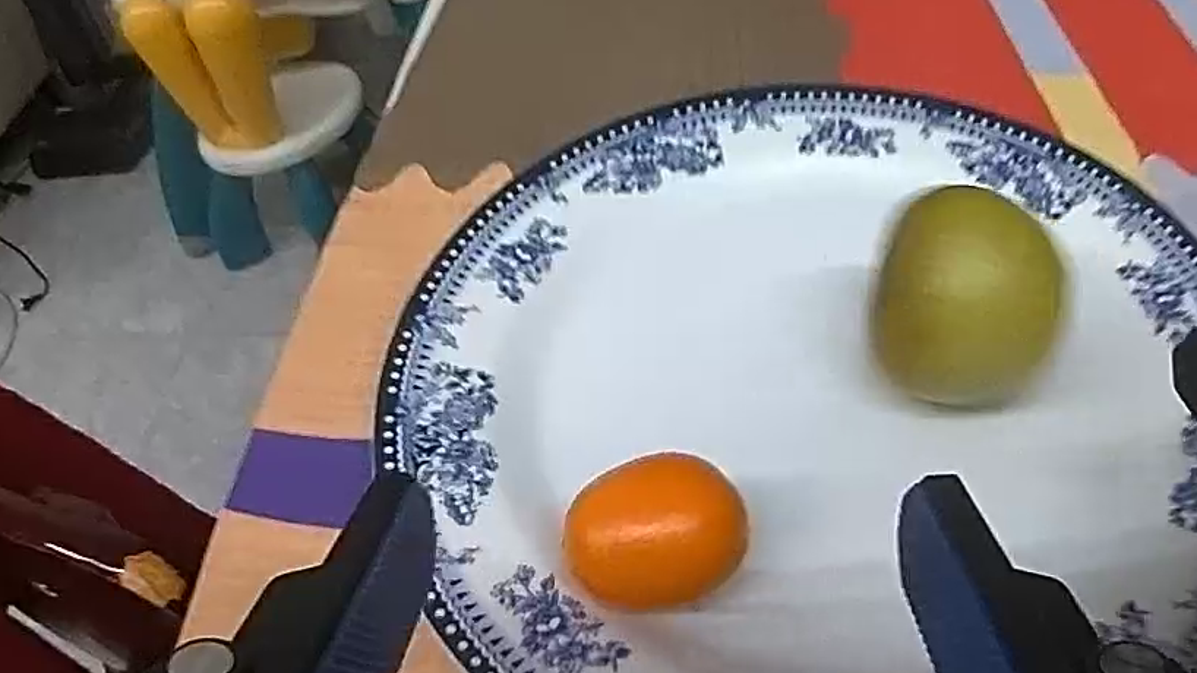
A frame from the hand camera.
Q1. If the green pear were pulled directly toward the small orange tangerine @ (659, 528), would it move to the left or right in the image?
A1. left

Q2. A person stands across from the camera looking straight at it. To that person, is the small orange tangerine @ (659, 528) on the right or left side of the green pear?
A2. right

